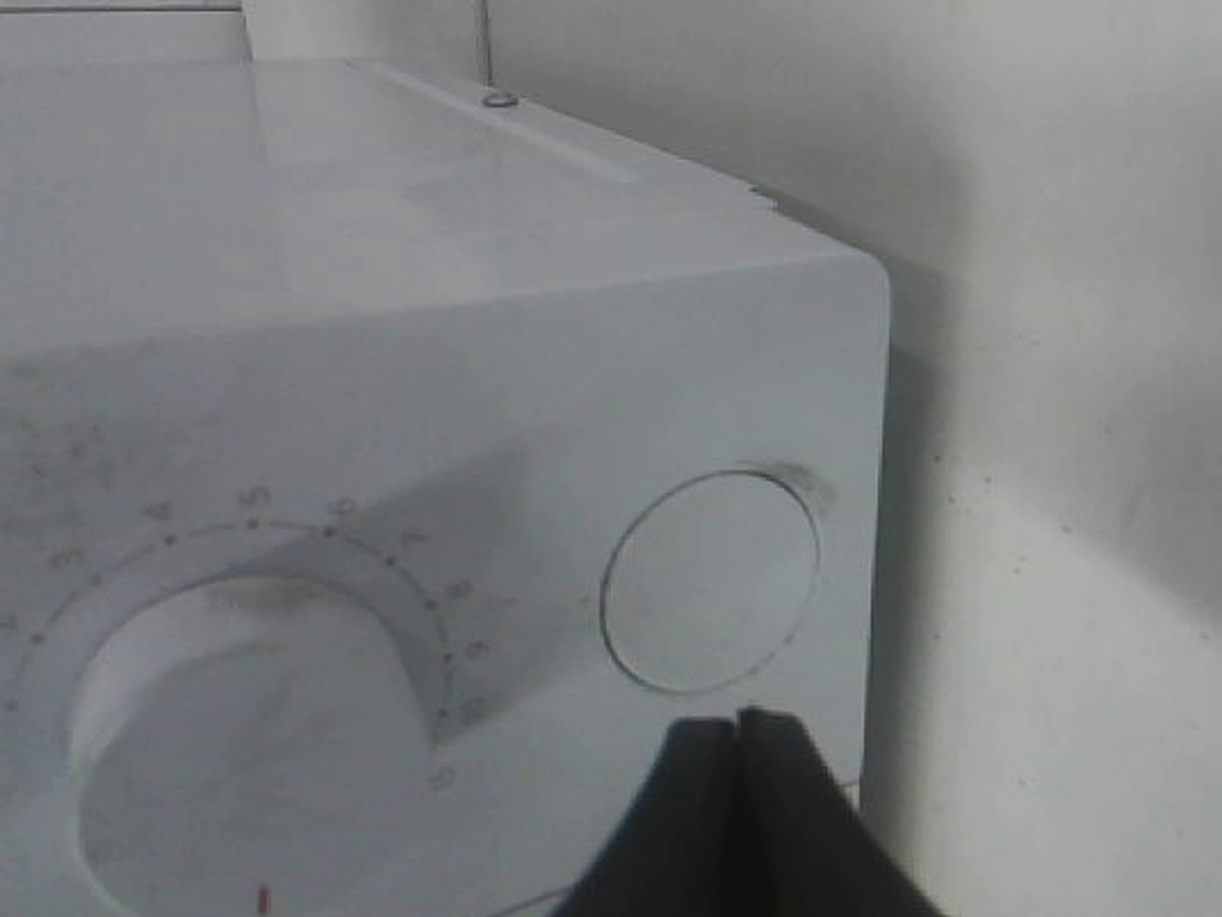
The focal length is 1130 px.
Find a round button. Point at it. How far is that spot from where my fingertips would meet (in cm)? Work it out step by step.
Where the fingertips would meet: at (731, 799), depth ≈ 12.0 cm
Round button: at (712, 585), depth ≈ 16.3 cm
Ahead = object depth − fingertip depth = 16.3 − 12.0 = 4.3 cm
Right of the fingertips ≈ -0.3 cm
Down from the fingertips ≈ -2.0 cm
Straight-line distance = √(ahead² + right² + down²) = √(4.3² + (-0.3)² + (-2.0)²) = 4.8 cm
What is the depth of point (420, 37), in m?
0.413
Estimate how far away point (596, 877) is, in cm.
8.5
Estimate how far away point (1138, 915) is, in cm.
16.5
